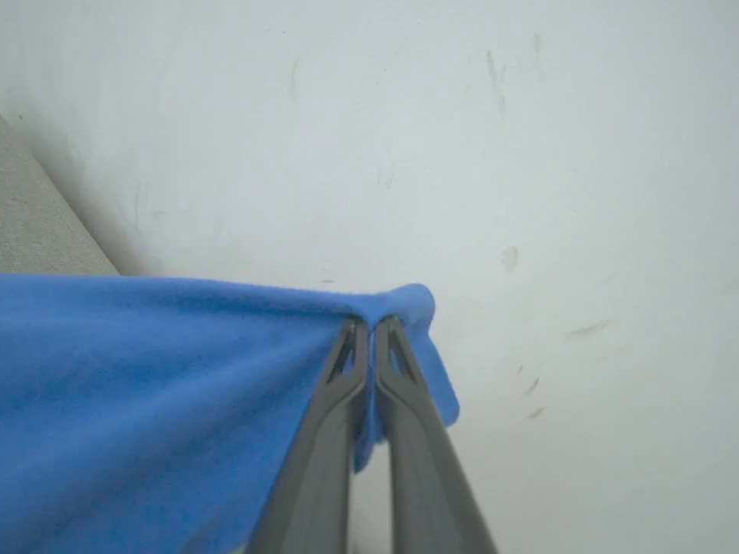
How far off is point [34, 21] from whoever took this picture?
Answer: 413 mm from the camera.
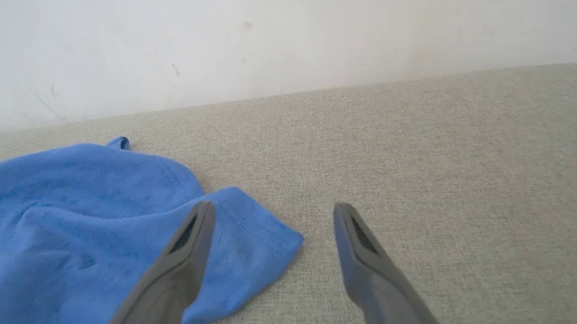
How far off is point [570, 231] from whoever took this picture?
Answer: 179 mm from the camera.
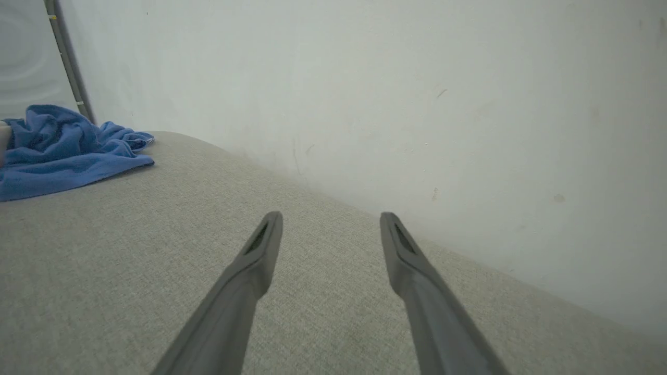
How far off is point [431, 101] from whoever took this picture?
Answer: 302 mm from the camera.
